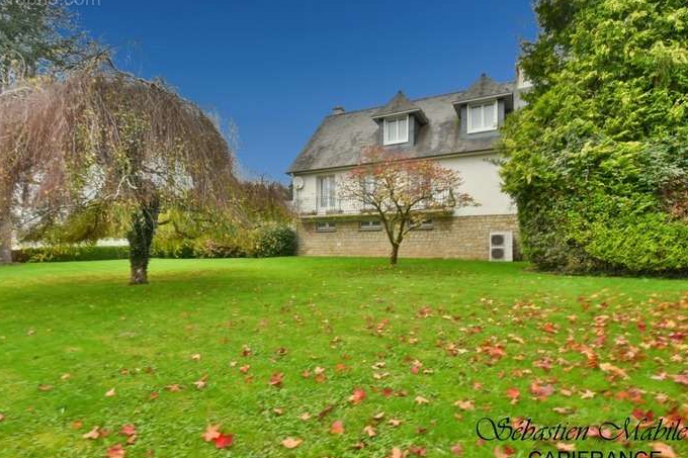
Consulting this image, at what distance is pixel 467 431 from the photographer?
2765mm

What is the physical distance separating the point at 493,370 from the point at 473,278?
23.0ft

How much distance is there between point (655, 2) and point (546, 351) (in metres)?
11.0

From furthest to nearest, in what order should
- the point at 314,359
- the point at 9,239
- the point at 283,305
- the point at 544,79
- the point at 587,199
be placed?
the point at 544,79
the point at 587,199
the point at 9,239
the point at 283,305
the point at 314,359

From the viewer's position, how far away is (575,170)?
10.9 m

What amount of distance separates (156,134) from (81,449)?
21.5ft

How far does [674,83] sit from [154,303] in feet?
42.4

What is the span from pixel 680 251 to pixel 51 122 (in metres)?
13.4

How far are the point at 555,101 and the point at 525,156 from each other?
66.1 inches

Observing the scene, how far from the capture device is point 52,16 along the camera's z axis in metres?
21.2

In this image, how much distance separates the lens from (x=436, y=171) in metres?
14.0

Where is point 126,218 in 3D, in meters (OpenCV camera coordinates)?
(-3.93, -0.18, 7.18)

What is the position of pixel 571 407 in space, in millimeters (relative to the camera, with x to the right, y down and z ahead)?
(1663, 1316, 3030)

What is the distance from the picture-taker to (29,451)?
2.61 meters

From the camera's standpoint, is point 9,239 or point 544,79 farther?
point 544,79

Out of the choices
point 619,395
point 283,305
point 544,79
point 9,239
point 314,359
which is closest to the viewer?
point 619,395

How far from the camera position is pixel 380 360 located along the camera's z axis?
13.6 ft

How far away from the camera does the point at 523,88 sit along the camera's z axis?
839 inches

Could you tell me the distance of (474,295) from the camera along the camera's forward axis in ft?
25.2

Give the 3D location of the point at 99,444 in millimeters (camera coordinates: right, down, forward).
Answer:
(-1676, 1477, 2700)

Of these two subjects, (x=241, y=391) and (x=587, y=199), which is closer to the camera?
(x=241, y=391)

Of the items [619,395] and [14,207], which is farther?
[14,207]

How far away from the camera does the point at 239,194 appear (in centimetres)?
926
